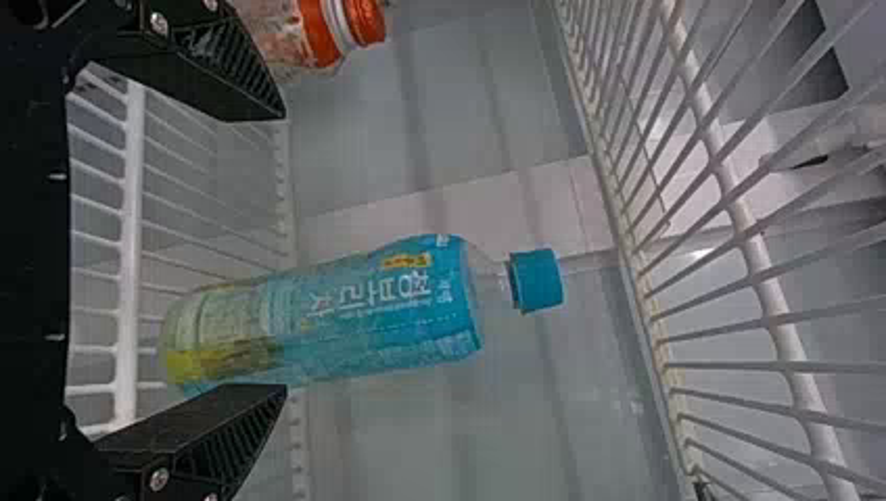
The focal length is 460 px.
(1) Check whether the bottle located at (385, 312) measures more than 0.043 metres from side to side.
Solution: yes
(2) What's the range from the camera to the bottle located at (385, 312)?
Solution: The depth of the bottle located at (385, 312) is 0.214 metres.
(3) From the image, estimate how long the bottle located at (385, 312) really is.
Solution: The estimate for the length of the bottle located at (385, 312) is 0.203 metres.
